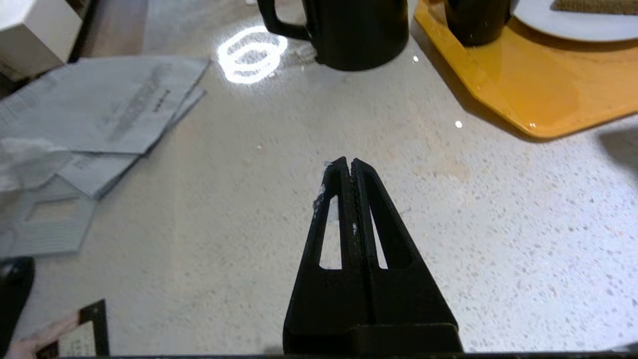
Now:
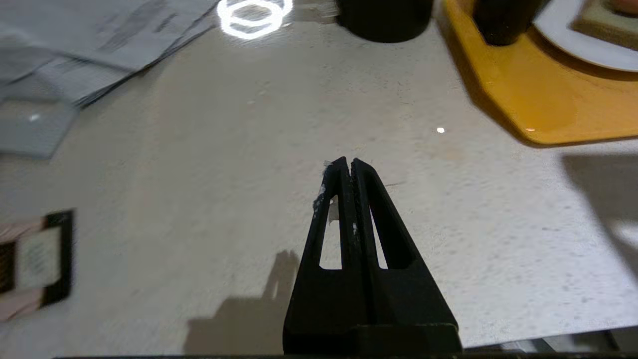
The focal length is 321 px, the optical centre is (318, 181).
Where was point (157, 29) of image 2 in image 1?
[155, 109]
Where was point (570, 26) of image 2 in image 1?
[553, 6]
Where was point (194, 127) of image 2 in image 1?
[201, 196]
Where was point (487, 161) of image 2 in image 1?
[493, 168]
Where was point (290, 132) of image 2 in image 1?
[290, 181]
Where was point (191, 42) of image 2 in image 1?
[186, 113]
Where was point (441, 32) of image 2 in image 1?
[421, 46]
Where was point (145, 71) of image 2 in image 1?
[150, 150]
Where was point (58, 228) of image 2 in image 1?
[90, 322]
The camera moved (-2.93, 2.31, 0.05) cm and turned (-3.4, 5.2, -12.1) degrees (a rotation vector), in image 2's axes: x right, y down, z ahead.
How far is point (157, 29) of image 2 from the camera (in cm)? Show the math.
Same point in image 1: (155, 109)
Lens distortion: small
Without the rotation = (155, 109) rotated by (3.4, -5.2, 12.1) degrees = (136, 46)
Disparity in x = 136 - 157 = -21 px
Pixels from centre = 136 - 318 = -182 px
Depth = (focal length * move right - pixels from centre * move ahead) / disparity = (321 * (-2.93) - (-182) * 0.05) / (-21) = (-940.53 - (-9.1)) / (-21) = -931.43 / (-21) = 44.4 cm
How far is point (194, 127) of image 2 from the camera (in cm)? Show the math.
Same point in image 1: (201, 196)
Lens distortion: small
Without the rotation = (201, 196) rotated by (3.4, -5.2, 12.1) degrees = (168, 148)
Disparity in x = 168 - 194 = -26 px
Pixels from centre = 168 - 318 = -150 px
Depth = (focal length * move right - pixels from centre * move ahead) / disparity = (321 * (-2.93) - (-150) * 0.05) / (-26) = (-940.53 - (-7.5)) / (-26) = -933.03 / (-26) = 35.9 cm
